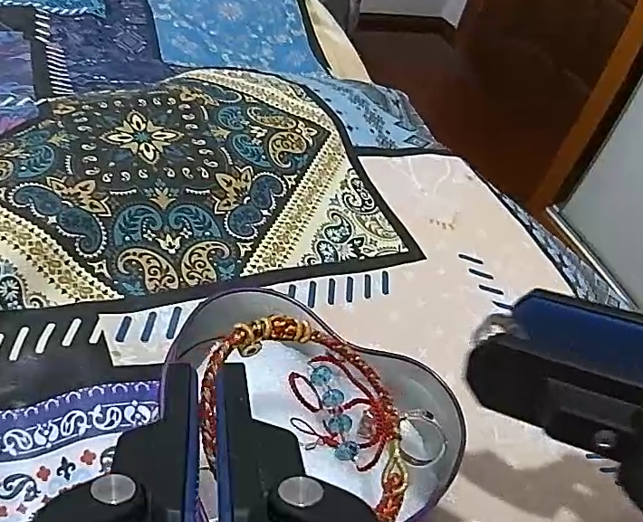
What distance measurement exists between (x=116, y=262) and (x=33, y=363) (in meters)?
0.06

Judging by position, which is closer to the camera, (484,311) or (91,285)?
(91,285)

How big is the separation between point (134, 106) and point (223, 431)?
0.723 feet

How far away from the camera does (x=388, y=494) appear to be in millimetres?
163

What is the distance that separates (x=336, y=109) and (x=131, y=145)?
14.0 cm

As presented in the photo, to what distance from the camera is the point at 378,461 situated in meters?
0.17

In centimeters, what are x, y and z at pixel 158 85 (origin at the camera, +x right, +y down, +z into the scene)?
(-9.1, -10.1, 29.7)

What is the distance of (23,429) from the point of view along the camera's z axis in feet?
0.53

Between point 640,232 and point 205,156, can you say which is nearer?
point 205,156

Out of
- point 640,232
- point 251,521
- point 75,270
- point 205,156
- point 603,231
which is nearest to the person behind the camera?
point 251,521

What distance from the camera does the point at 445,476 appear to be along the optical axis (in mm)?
167

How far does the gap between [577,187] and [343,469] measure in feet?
4.17

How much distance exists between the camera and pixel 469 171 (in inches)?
14.01

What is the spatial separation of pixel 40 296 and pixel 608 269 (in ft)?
4.27

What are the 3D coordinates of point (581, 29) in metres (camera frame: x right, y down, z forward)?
(0.927, -0.761, 1.643)

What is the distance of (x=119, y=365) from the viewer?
0.612 feet

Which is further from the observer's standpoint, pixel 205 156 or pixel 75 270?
pixel 205 156

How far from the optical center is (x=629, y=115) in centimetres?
107.8

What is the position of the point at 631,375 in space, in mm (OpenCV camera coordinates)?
(69, 25, 107)

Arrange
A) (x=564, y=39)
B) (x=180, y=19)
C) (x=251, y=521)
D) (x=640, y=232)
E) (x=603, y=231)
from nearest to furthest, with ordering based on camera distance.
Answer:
(x=251, y=521), (x=180, y=19), (x=640, y=232), (x=603, y=231), (x=564, y=39)

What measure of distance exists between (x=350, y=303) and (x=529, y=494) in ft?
0.38

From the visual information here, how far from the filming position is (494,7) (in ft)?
6.36

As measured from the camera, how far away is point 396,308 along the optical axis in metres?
0.25
